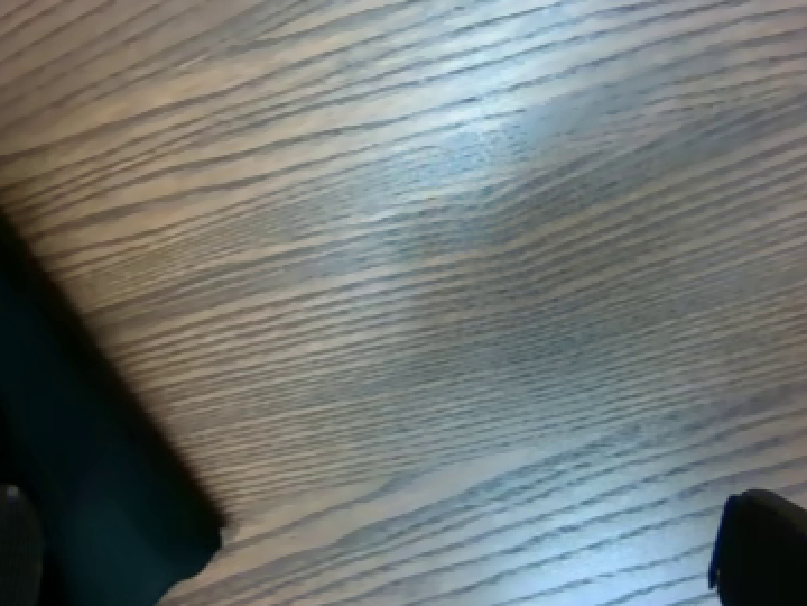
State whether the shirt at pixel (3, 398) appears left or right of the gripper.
Left
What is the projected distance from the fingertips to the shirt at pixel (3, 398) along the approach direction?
Roughly 5.9 in
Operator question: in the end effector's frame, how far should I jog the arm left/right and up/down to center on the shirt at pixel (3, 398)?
5.5 in left and 3.4 in down
